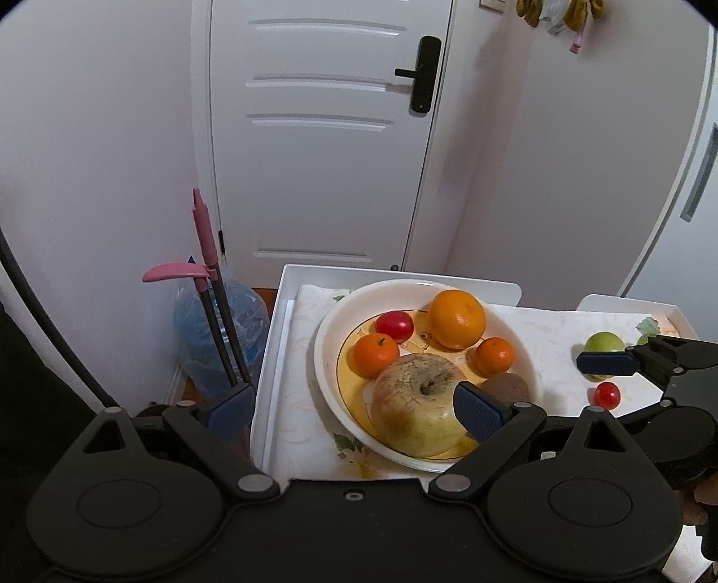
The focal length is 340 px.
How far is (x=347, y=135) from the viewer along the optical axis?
1012 millimetres

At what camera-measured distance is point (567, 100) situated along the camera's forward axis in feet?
1.764

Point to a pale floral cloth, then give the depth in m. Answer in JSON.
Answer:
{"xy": [310, 404], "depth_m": 0.252}

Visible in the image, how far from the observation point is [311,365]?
0.276 m

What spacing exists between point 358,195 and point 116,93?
2.894ft

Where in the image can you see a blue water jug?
(248,315)

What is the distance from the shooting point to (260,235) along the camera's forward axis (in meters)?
1.272

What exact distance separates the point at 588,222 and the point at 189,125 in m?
1.173

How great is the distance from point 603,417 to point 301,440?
0.658ft

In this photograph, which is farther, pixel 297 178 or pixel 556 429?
pixel 297 178

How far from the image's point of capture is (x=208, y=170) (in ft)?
3.444

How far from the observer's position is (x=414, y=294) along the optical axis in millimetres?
336

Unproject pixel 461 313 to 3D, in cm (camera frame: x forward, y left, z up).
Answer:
(29.0, -9.6, -0.2)

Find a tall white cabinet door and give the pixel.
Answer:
(691, 181)

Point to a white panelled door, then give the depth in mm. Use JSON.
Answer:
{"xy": [323, 135], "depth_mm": 1008}

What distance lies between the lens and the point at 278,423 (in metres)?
0.234

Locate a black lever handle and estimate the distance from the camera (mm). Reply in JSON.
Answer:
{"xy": [420, 74], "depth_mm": 848}

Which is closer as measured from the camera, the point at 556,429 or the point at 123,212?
the point at 556,429

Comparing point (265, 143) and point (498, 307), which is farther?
point (265, 143)

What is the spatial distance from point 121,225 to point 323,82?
2.410 feet

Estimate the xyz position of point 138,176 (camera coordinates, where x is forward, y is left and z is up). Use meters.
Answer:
(0.677, 0.551, 0.344)

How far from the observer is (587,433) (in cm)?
7.0
